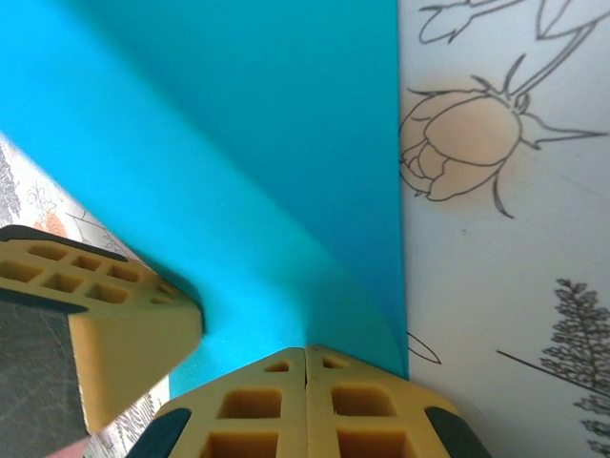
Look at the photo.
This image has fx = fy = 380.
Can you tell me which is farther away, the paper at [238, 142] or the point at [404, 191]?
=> the paper at [238, 142]
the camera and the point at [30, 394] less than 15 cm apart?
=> yes
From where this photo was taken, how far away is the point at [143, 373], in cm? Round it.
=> 11 cm
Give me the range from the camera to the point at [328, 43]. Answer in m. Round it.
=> 0.06 m
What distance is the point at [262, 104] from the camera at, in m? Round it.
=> 0.08 m
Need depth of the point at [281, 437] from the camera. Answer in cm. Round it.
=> 6 cm
